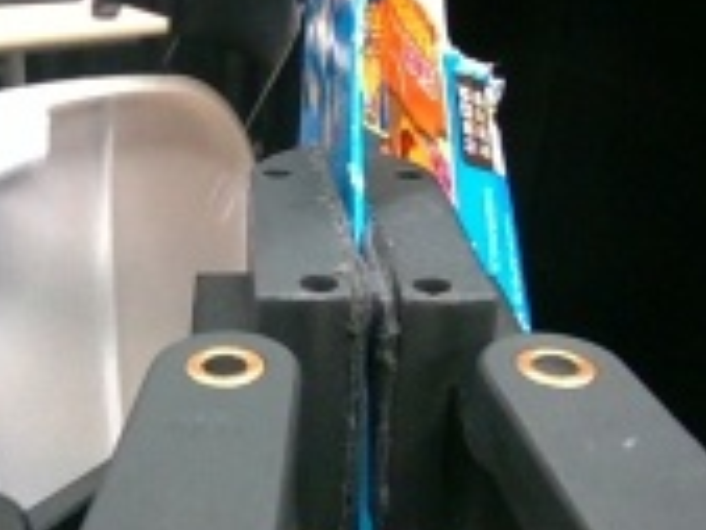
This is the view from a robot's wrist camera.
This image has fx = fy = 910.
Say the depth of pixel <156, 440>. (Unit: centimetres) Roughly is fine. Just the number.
7
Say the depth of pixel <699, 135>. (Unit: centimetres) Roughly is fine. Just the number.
123
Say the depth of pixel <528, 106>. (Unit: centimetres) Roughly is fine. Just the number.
145
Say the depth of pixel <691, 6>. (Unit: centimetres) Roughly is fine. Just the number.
121
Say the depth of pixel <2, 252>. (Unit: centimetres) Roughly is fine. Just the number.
13
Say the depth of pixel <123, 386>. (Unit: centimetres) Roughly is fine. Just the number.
16
